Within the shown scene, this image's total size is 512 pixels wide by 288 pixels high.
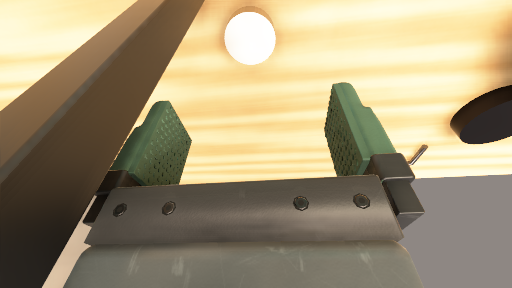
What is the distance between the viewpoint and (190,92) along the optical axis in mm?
297

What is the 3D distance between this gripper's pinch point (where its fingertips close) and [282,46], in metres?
0.155

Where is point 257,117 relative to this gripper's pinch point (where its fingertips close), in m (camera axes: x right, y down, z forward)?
(0.005, -0.026, 0.204)

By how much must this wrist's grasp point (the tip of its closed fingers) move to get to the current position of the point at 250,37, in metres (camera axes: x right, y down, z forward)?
(-0.003, -0.098, 0.088)

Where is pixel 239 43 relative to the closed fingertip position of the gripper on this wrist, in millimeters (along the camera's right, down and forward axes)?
(-16, -94, 93)

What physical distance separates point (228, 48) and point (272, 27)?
0.053 m

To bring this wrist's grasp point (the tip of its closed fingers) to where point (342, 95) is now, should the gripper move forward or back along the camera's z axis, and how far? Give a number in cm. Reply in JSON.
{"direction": "back", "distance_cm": 2.8}

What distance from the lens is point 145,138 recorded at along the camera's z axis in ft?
0.332

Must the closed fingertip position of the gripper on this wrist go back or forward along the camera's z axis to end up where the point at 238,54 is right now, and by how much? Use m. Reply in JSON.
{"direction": "forward", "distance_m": 0.103}

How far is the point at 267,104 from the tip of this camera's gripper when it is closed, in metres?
0.188

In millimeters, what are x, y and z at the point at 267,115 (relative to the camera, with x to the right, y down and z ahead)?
(19, -47, 330)

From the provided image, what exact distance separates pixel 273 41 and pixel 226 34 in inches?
2.03

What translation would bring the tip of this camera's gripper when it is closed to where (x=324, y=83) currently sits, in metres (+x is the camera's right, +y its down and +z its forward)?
(0.099, -0.067, 0.151)

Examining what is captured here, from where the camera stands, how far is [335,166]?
11.5 centimetres

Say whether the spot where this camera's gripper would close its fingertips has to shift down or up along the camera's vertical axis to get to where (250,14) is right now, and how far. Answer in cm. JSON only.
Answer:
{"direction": "up", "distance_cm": 11.2}

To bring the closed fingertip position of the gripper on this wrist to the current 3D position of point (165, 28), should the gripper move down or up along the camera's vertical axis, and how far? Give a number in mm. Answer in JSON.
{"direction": "up", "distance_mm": 53}

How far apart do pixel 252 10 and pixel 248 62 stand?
0.175ft

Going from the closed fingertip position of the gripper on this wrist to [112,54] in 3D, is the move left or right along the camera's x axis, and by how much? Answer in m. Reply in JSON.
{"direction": "left", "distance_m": 0.057}

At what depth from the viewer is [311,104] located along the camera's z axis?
0.311m

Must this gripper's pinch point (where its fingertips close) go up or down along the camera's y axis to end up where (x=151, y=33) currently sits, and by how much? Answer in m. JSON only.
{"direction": "up", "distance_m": 0.042}
